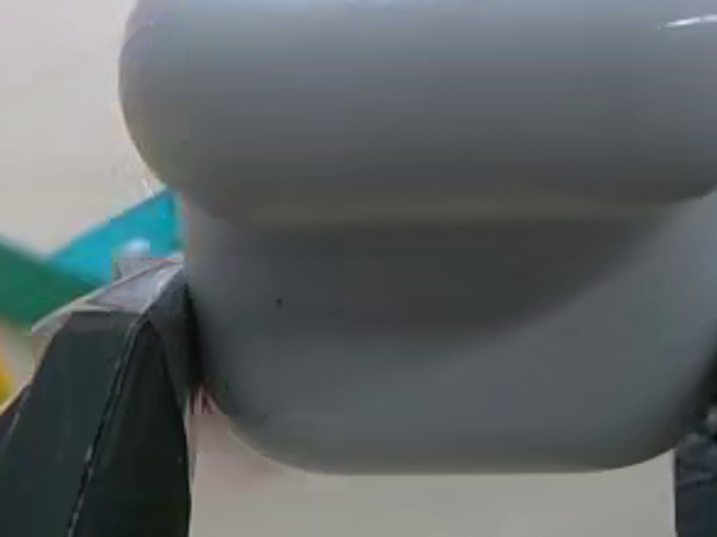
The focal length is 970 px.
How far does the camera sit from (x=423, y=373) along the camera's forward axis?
3.48 inches

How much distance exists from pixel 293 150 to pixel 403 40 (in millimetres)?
12

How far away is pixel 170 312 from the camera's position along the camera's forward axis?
0.09 metres

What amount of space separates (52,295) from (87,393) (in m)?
0.32

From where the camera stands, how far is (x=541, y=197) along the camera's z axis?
7.6 cm

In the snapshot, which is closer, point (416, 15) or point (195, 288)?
point (416, 15)

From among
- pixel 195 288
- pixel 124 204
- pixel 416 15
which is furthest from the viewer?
pixel 124 204

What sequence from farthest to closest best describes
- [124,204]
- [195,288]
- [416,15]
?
[124,204] → [195,288] → [416,15]

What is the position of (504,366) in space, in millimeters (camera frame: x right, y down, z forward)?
(13, 9, 88)

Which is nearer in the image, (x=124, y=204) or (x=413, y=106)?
(x=413, y=106)

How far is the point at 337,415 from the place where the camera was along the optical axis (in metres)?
0.09

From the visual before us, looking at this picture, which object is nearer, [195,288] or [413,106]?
[413,106]

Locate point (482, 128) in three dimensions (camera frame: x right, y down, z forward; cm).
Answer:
(0.9, -1.0, 7.2)

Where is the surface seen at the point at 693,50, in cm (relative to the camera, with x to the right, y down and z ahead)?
(2.4, -1.6, 7.0)

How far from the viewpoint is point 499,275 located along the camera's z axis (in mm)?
84

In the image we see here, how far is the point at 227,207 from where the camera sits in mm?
79

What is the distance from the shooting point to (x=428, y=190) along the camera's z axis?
2.97 inches

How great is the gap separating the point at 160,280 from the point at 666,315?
0.156ft

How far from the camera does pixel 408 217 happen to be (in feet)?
0.26

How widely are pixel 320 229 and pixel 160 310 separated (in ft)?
0.06

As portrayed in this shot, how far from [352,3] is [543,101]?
0.63 inches

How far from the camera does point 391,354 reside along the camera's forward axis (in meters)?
0.09
